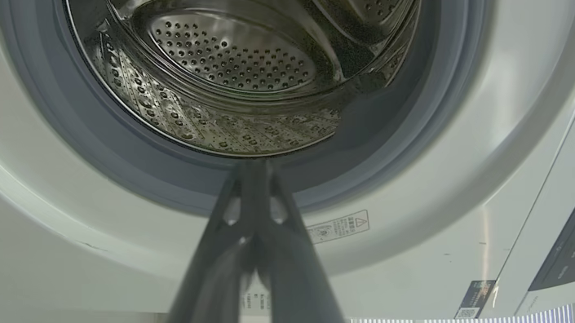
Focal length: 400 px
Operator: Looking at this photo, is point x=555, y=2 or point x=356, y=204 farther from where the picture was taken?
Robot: Point x=356, y=204
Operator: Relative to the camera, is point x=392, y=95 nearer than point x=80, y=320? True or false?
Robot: True
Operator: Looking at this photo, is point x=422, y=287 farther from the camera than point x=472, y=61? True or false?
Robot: True
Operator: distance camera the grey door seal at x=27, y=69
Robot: 30.1 cm
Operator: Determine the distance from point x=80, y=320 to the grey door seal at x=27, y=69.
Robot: 89.5 cm
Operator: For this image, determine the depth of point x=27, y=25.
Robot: 28.3 cm
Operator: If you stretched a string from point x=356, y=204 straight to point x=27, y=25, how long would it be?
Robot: 30.9 cm
